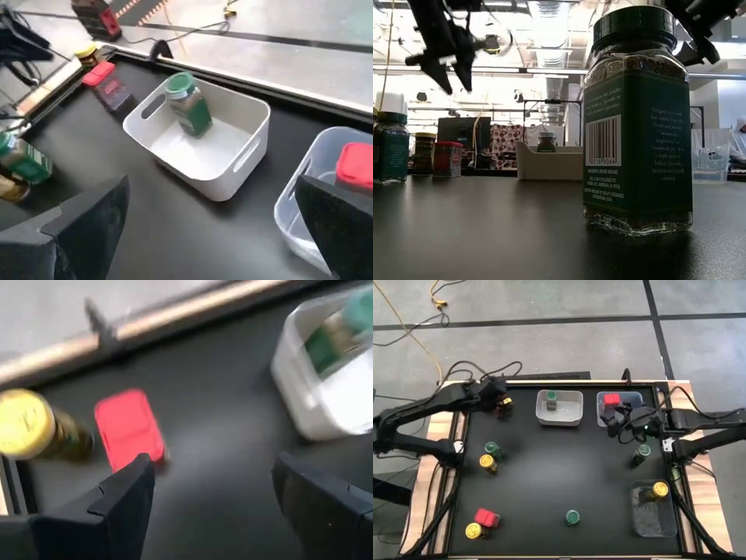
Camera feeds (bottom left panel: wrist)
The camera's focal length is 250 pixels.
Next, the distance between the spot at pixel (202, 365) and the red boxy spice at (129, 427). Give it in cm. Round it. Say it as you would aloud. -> Fifteen centimetres.
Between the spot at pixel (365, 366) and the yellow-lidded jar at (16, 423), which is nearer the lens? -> The yellow-lidded jar at (16, 423).
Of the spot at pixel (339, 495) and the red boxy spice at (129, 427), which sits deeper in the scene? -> The red boxy spice at (129, 427).
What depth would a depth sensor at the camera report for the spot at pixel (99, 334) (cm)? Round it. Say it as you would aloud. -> Thirty-one centimetres.
